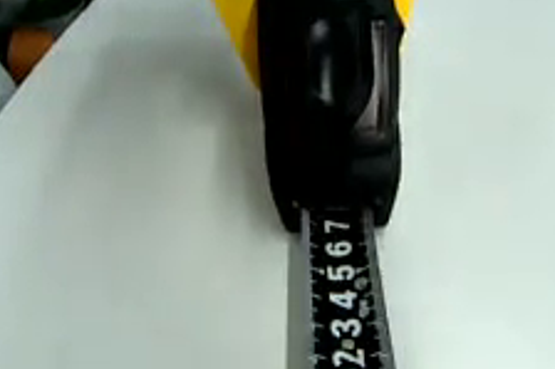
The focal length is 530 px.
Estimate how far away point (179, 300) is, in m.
0.16
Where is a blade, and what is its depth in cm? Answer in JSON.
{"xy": [353, 347], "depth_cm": 13.0}
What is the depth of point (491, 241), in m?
0.19
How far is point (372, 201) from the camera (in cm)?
17.8
